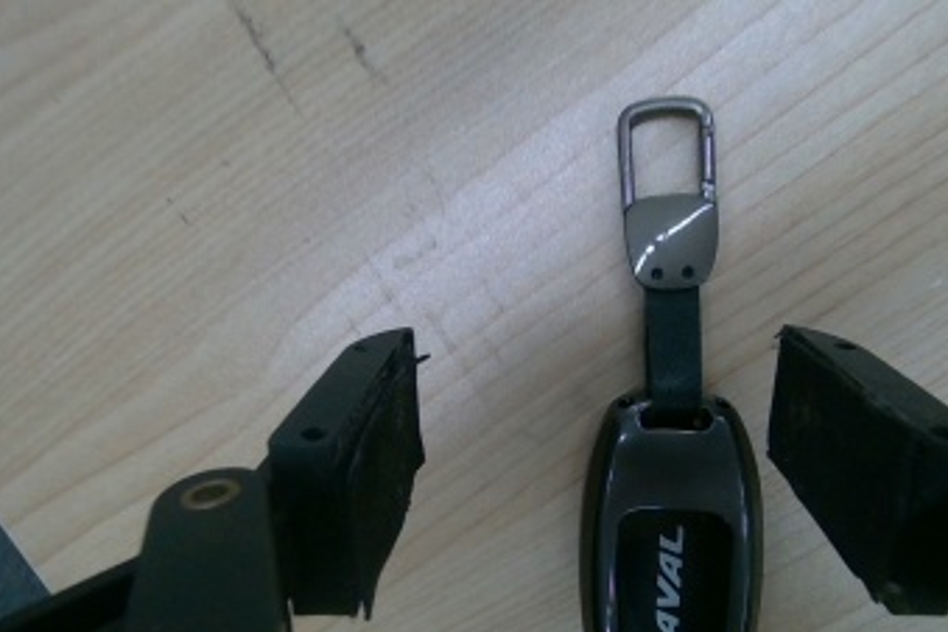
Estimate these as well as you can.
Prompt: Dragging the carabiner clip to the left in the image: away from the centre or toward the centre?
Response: toward the centre

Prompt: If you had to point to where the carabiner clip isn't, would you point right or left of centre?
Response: left

